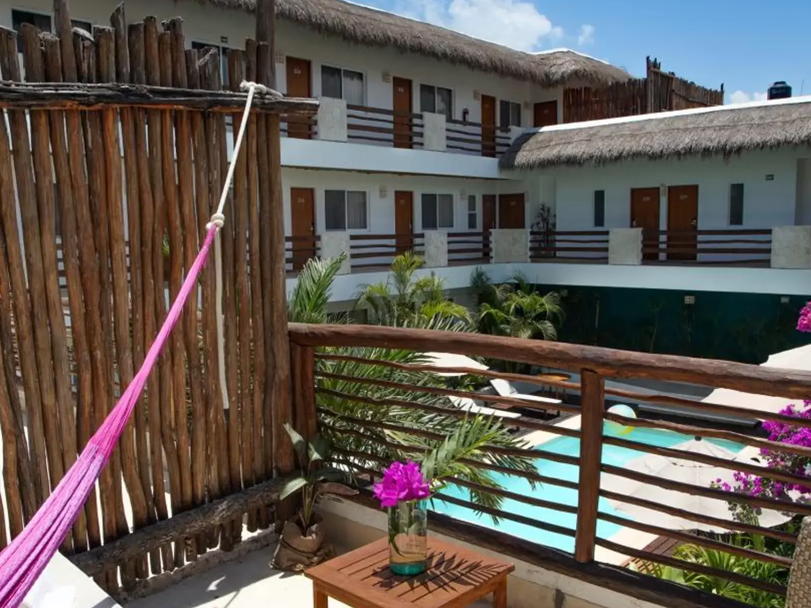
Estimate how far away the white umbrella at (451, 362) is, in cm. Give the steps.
Endpoints: (425, 362), (485, 365)
Actual span ≈ 30.1 cm
Span in pixels = √((485 - 425)² + (365 - 362)²) = 60 px
Focal length ≈ 800 px
Depth = focal length · actual span / span in pixels = 800 · 30.1 / 60 = 401.3 cm
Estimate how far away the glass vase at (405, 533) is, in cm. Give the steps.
Endpoints: (407, 500), (409, 576)
Actual span ≈ 27.5 cm
Span in pixels = √((409 - 407)² + (576 - 500)²) = 76 px
Depth = focal length · actual span / span in pixels = 800 · 27.5 / 76 = 289.5 cm
